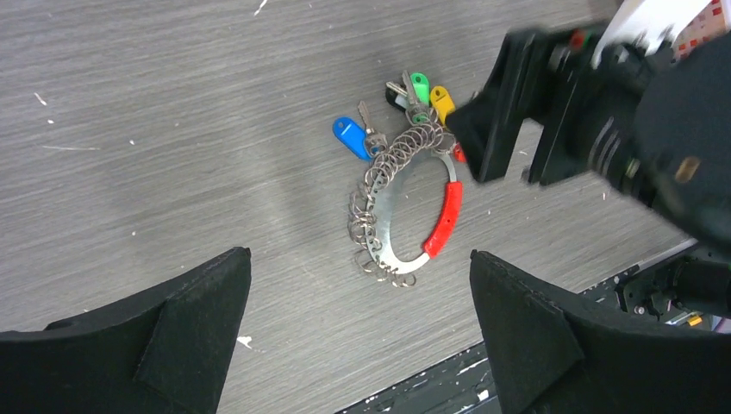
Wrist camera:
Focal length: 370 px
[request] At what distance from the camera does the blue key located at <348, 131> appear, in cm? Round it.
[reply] 34 centimetres
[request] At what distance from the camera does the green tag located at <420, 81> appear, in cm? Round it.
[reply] 36 centimetres
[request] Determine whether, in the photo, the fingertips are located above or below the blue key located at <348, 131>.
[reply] below
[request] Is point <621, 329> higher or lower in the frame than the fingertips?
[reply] lower
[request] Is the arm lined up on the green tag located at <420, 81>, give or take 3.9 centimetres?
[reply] no
